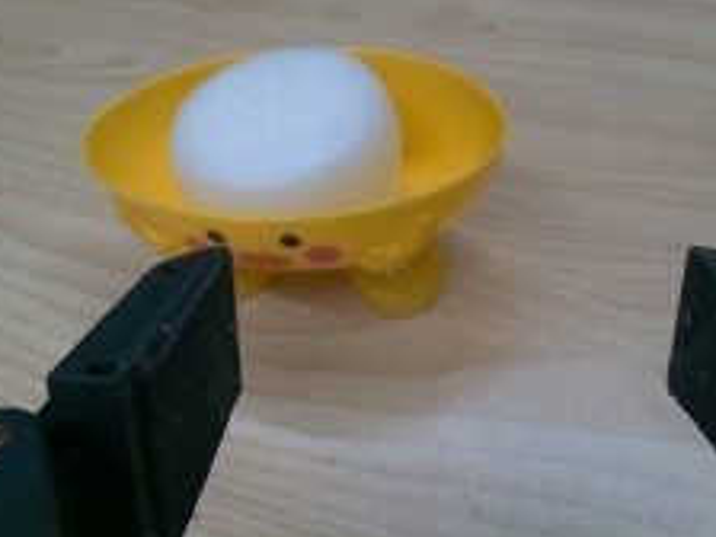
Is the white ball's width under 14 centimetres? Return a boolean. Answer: True
